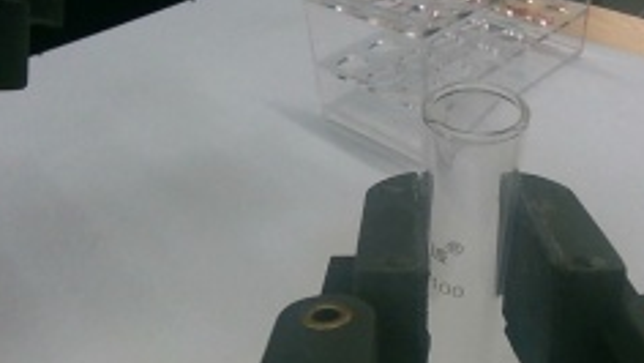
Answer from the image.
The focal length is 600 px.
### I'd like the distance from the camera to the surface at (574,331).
3 in

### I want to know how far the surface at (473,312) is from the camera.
4 in

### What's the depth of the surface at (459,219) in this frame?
4 in

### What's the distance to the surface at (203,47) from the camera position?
17 in

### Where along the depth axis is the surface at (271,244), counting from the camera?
11 in

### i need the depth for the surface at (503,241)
4 in

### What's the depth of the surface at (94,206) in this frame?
12 in

